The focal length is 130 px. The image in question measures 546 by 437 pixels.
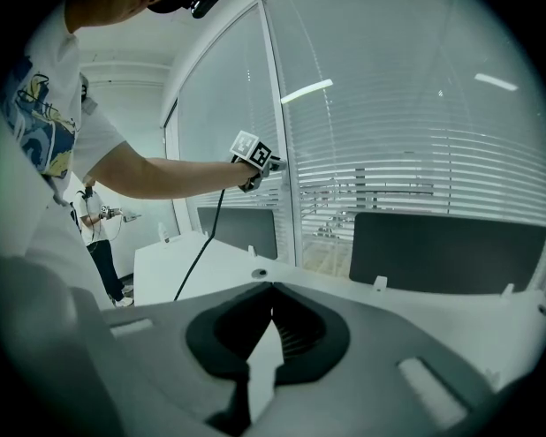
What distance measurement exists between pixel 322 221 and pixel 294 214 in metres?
0.112

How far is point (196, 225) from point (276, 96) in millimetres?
1197

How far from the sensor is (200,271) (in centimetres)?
57.6

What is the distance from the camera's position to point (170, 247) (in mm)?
871

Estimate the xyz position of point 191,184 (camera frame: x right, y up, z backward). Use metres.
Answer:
(-0.178, 0.073, -0.259)

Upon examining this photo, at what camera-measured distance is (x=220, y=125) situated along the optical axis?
65.1cm

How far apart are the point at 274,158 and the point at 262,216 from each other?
24.8cm

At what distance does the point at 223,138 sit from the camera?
2.142 ft

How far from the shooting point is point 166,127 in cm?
146.2

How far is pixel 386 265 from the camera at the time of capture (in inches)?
12.37

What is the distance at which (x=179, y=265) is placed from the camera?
2.082 ft

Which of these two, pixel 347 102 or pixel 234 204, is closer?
pixel 347 102

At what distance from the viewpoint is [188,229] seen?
1.371 meters

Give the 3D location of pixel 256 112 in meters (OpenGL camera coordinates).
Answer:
(-0.072, 0.466, -0.491)

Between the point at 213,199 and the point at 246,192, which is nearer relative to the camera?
the point at 246,192

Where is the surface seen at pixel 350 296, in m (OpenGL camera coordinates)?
(0.240, -0.243, -0.350)

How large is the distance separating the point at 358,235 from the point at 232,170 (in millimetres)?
392

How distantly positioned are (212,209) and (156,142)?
2098 millimetres

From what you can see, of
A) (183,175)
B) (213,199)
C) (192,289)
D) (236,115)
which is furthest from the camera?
(213,199)

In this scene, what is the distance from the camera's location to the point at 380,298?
0.305m

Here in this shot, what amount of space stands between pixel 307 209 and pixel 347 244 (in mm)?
183

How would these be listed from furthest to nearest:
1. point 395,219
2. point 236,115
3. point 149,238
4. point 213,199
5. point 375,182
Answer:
point 149,238 → point 213,199 → point 236,115 → point 375,182 → point 395,219

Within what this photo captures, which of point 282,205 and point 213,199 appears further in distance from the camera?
point 213,199
